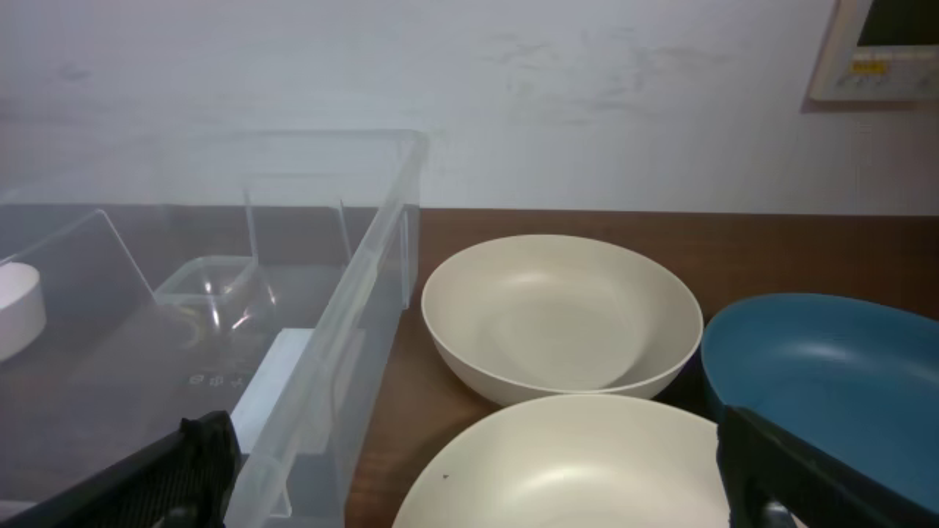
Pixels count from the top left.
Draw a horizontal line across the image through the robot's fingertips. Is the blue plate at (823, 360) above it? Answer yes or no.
Yes

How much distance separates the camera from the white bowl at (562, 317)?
410mm

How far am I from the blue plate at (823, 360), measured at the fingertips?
361mm

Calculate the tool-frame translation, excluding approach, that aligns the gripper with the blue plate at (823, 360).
Right by 259mm, then down by 135mm

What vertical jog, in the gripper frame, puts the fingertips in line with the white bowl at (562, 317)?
Down by 142mm

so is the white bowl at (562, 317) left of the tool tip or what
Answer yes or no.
No

